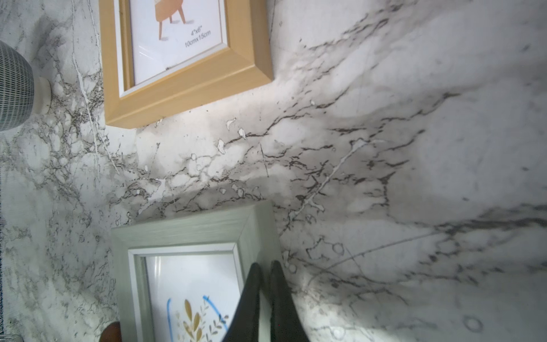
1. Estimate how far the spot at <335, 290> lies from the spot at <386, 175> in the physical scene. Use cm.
5.9 centimeters.
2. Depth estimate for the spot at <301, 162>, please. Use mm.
102 millimeters.
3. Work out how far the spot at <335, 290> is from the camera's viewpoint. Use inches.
3.8 inches.
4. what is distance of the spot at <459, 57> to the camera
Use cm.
7.4 centimeters.
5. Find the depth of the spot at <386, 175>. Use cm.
8.6 centimeters.
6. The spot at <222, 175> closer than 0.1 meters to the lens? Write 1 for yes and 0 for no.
0
